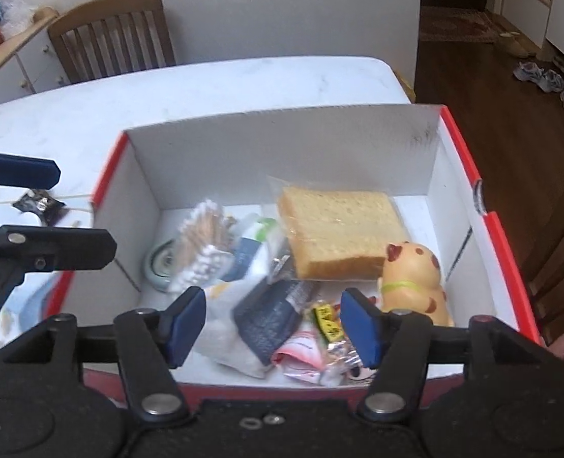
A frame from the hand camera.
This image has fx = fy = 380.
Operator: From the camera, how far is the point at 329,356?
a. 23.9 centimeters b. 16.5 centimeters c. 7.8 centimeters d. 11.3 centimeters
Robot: a. 23.9 centimeters
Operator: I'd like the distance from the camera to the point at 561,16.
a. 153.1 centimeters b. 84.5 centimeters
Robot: a. 153.1 centimeters
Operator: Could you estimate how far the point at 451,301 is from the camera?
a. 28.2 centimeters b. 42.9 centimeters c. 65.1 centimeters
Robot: a. 28.2 centimeters
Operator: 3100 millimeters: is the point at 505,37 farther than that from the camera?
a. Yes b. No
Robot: b. No
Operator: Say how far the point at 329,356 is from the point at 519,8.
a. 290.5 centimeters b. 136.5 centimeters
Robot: a. 290.5 centimeters
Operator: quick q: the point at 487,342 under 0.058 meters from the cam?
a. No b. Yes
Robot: a. No
